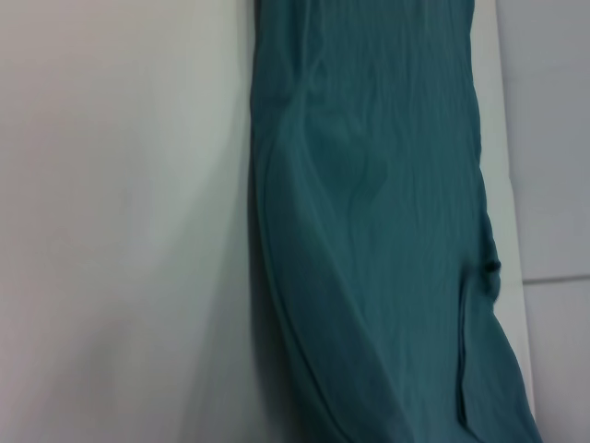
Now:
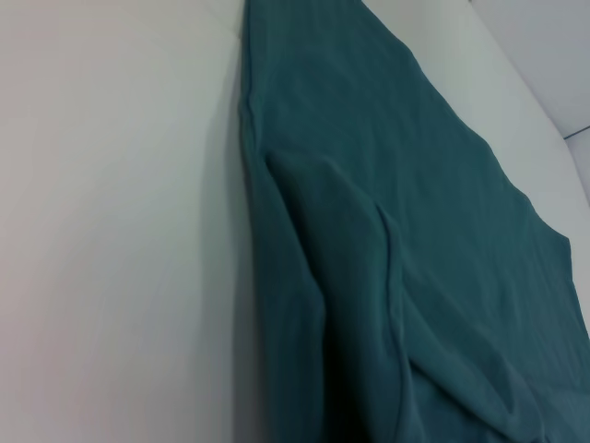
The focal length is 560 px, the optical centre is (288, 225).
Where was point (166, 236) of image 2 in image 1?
out of view
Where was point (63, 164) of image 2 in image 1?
out of view
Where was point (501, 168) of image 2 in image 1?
out of view
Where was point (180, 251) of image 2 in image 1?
out of view
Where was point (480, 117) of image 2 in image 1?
out of view
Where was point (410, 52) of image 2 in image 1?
out of view
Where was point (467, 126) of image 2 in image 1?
out of view
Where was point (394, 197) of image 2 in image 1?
out of view
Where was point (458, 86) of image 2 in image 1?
out of view
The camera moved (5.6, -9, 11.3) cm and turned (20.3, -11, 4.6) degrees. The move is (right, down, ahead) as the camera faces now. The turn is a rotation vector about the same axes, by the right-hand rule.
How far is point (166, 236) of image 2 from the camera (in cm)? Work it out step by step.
Match in image 1: out of view, so can't triangulate
Depth by eye ≈ 20.7 cm
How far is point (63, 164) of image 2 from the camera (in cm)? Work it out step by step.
Match in image 1: out of view, so can't triangulate
Depth by eye ≈ 18.6 cm
